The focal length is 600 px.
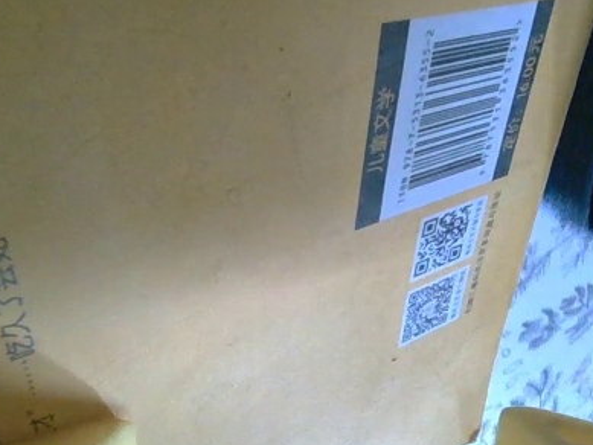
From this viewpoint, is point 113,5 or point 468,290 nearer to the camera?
point 113,5

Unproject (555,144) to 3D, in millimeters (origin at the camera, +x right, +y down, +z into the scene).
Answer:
(55, -17, 125)

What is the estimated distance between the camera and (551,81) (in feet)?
0.37

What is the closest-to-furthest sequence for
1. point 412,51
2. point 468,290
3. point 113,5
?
1. point 113,5
2. point 412,51
3. point 468,290

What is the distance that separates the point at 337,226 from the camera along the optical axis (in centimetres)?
9.8

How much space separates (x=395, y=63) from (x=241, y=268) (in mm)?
38

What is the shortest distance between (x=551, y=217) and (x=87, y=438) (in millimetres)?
140

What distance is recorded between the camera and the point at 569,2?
0.10 m

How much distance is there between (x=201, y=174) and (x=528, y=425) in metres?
0.06

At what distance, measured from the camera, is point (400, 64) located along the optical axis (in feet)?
0.29

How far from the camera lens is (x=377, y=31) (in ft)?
0.27

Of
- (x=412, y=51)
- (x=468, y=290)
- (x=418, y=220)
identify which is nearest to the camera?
(x=412, y=51)

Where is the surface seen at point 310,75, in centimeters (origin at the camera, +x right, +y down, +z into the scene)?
(0.2, -2.0, 8.0)

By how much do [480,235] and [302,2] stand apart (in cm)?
7.1

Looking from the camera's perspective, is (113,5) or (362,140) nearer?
(113,5)

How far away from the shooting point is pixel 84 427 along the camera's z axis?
8.5 cm

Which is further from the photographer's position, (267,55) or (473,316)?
(473,316)

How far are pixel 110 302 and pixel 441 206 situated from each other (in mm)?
63

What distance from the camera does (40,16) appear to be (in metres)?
0.06

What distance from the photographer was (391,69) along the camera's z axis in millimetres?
87

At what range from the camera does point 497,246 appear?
0.435ft

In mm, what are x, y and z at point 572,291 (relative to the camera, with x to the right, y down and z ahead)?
(100, 25, 214)

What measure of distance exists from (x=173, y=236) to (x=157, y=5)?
0.03 metres
